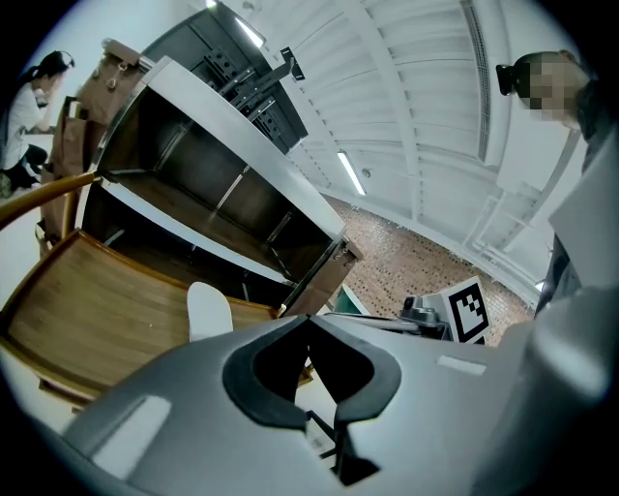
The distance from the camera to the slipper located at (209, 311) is 0.9 ft.
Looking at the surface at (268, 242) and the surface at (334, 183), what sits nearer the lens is the surface at (268, 242).
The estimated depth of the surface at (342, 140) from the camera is 9.2 ft.
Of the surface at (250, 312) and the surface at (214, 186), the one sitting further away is the surface at (214, 186).
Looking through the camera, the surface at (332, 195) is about 16.1 ft away.
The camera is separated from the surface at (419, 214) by 9.1 ft.
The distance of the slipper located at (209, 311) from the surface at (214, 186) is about 2.0 ft.
